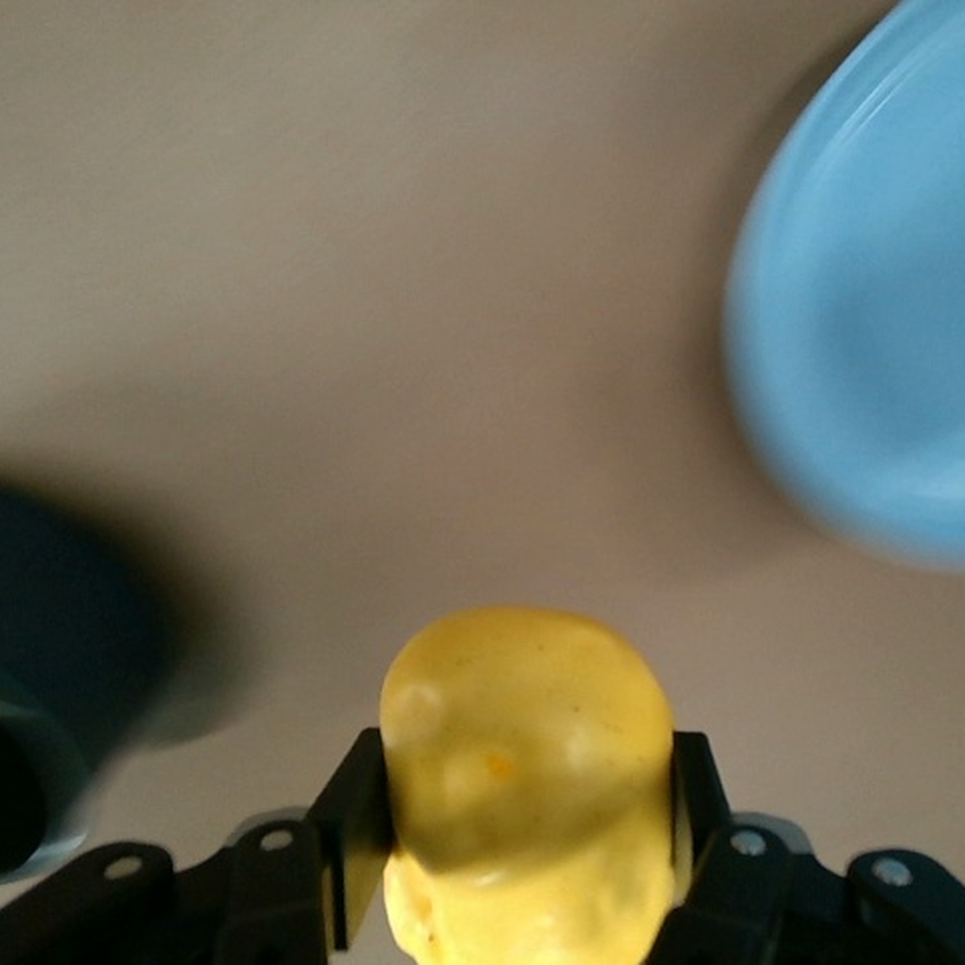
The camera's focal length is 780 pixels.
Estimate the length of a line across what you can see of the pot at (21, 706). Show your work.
Real span ≈ 13.8 cm
Edges: (58, 511), (58, 851)
Span in the image = 851 − 511 = 340 px
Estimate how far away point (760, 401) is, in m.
0.262
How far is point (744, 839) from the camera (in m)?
0.114
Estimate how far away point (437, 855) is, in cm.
13.2
